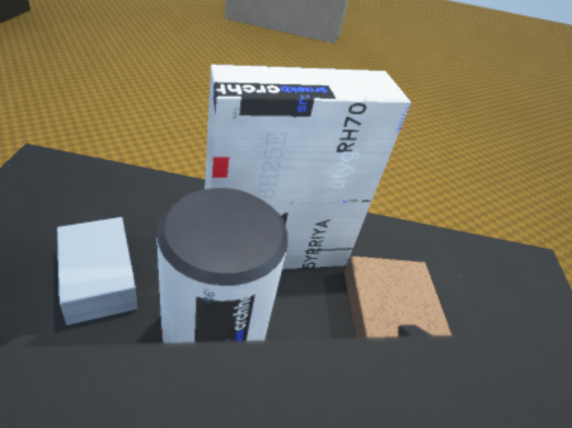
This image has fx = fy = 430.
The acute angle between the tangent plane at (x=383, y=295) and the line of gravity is 90 degrees.
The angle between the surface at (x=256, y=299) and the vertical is 0 degrees.
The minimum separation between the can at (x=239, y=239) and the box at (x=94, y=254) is 22 millimetres.
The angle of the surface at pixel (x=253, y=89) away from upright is 90 degrees.
